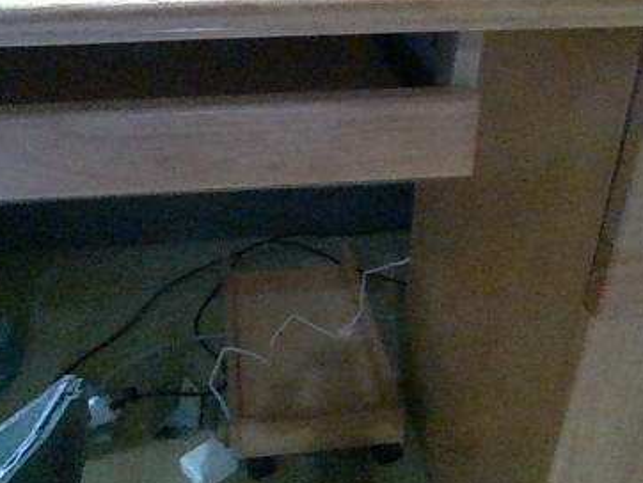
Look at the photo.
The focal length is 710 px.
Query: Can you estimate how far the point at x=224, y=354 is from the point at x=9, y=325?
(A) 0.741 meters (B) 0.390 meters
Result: B
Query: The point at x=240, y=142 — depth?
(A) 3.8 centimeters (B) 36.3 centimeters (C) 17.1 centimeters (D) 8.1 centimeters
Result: B
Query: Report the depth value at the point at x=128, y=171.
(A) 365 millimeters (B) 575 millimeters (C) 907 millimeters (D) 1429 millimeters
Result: A
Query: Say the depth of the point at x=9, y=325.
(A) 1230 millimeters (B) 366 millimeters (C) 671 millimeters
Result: A
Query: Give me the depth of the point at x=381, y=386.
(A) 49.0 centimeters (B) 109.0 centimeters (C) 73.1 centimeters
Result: B
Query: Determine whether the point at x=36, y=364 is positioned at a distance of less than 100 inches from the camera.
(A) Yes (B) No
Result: A
